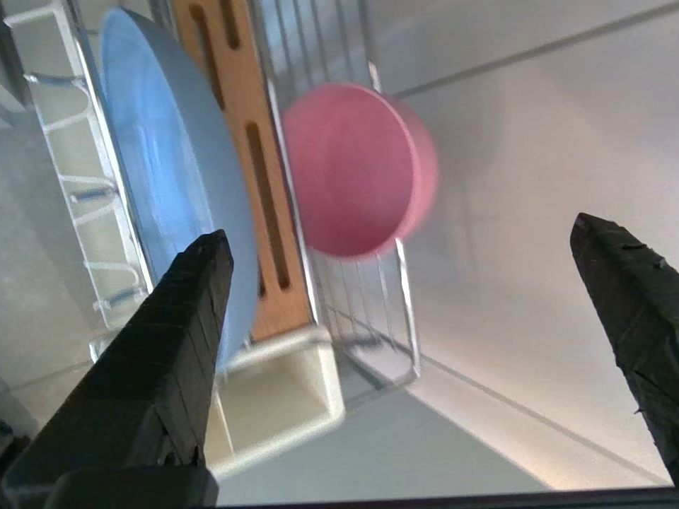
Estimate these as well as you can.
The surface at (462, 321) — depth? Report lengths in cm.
50.0 centimeters.
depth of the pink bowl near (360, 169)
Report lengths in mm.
351 millimeters.
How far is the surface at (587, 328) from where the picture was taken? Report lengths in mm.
354 millimeters.
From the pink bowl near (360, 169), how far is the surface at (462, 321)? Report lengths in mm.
237 millimeters.
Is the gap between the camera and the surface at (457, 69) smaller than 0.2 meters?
Nope.
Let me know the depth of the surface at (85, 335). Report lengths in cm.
75.3 centimeters.
